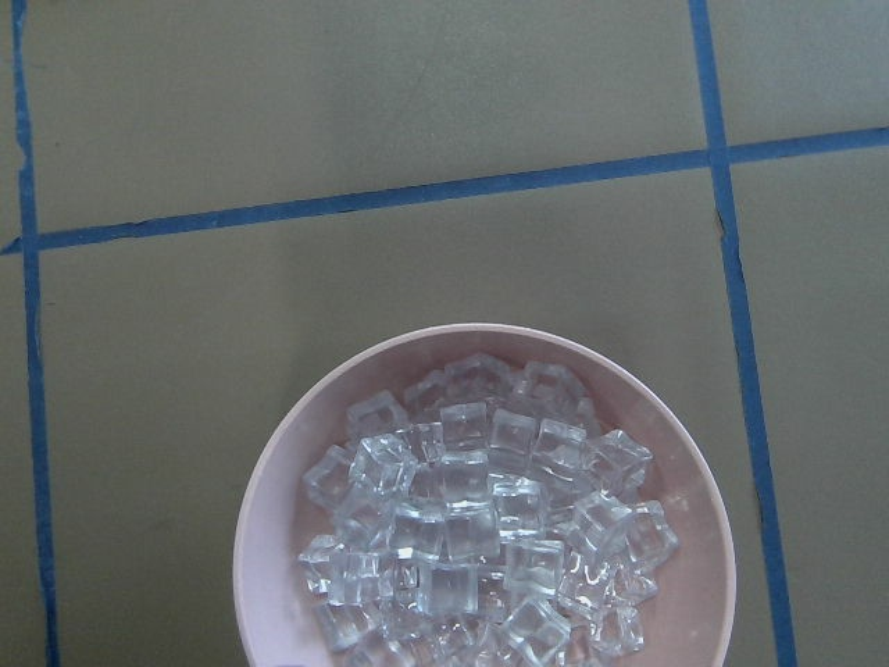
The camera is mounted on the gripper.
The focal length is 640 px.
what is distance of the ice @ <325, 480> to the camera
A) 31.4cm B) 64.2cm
A) 31.4cm
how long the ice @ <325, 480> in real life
2.8cm
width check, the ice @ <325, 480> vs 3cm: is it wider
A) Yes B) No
B) No
